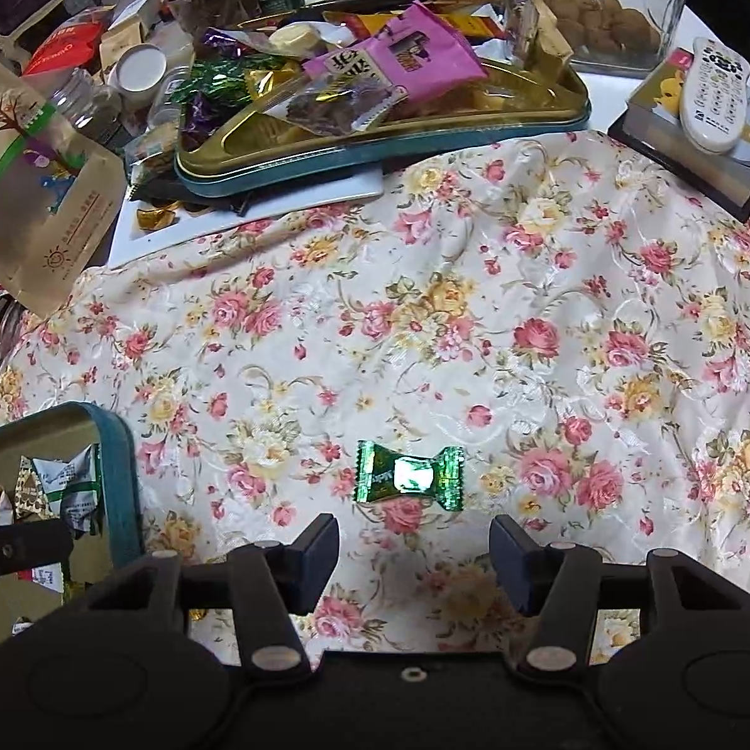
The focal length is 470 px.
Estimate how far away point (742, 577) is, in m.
0.218
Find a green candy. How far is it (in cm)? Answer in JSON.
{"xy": [386, 473], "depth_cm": 24.6}
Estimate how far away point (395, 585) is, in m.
0.243
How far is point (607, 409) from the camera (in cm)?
25.3
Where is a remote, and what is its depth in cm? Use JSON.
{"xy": [714, 95], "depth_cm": 22.6}
